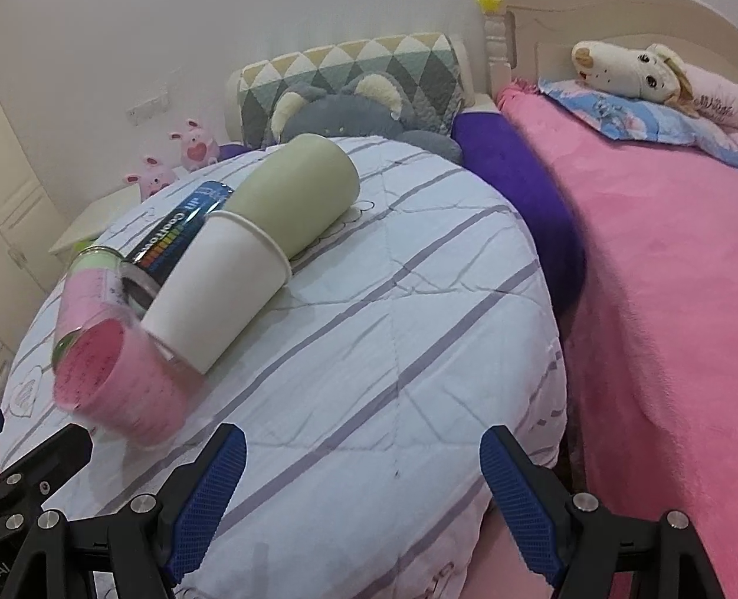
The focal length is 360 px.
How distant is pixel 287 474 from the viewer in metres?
0.155

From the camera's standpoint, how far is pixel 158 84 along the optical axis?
41.65 inches

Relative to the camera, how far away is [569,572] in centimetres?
4.7

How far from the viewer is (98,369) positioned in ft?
0.590

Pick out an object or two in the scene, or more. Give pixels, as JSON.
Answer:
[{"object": "pink bed", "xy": [692, 344]}]

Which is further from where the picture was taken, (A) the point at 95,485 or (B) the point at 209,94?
(B) the point at 209,94

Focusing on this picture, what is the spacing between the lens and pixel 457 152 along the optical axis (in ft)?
2.477

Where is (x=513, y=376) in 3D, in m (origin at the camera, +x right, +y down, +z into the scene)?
(0.079, 0.040, 0.184)

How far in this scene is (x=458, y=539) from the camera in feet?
0.473

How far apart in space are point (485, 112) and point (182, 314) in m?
0.946

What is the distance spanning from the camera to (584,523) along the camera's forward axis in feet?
0.195

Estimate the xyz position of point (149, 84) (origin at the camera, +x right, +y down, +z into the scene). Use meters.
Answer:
(-0.838, -0.872, 1.050)

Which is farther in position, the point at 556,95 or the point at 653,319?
the point at 556,95

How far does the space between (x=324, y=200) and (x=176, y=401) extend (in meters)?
0.173

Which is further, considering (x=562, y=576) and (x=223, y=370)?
(x=223, y=370)

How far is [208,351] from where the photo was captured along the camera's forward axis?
7.71 inches

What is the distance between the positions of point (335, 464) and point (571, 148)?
80.5 cm

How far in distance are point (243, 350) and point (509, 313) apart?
0.543 feet
